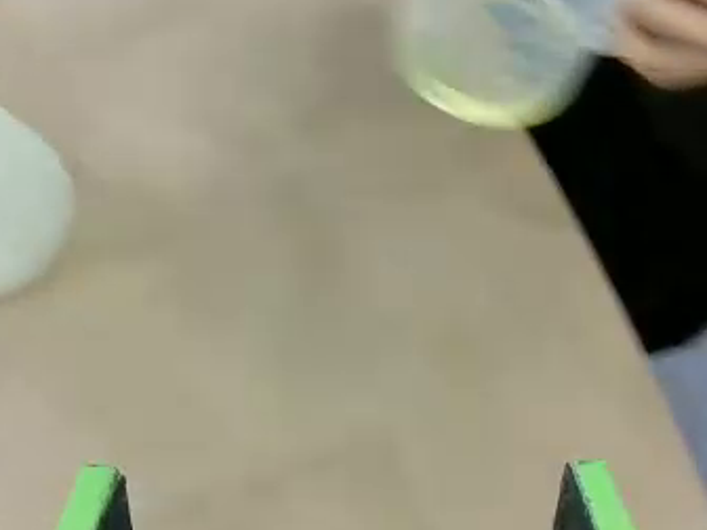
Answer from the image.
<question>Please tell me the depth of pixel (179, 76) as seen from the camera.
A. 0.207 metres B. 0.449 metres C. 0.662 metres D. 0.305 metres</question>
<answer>B. 0.449 metres</answer>
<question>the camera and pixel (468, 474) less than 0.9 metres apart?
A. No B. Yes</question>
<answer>B. Yes</answer>
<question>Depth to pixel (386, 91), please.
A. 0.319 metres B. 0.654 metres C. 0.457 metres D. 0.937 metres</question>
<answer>C. 0.457 metres</answer>
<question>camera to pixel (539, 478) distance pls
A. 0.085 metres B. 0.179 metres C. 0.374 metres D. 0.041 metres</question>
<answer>C. 0.374 metres</answer>
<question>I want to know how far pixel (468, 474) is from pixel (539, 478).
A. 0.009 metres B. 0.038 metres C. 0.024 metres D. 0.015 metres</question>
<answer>B. 0.038 metres</answer>
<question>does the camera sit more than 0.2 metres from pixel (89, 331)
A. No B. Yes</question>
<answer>B. Yes</answer>
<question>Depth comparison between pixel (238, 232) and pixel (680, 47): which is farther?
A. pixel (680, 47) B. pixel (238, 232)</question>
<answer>B. pixel (238, 232)</answer>
